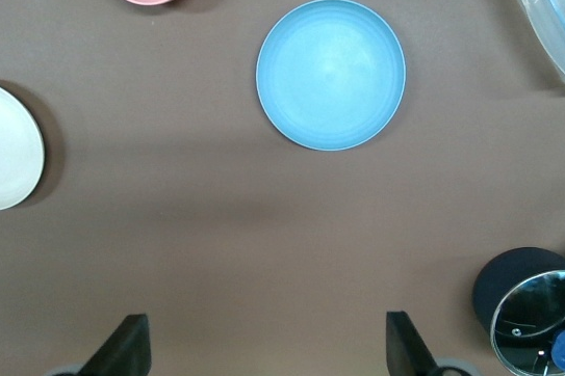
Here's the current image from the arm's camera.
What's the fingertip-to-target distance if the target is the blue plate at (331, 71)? Around 17 in.
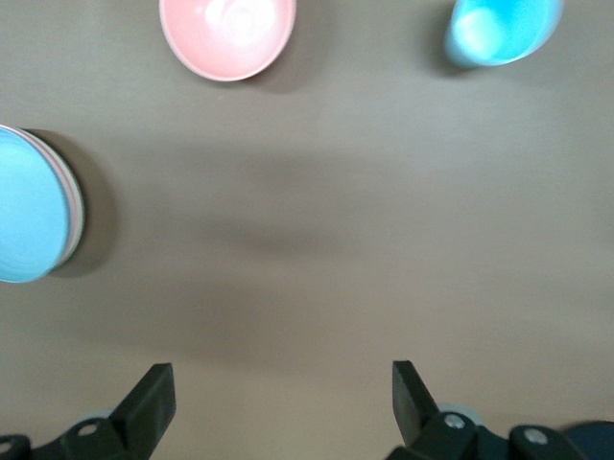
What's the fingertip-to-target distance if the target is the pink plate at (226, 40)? Around 15 in.
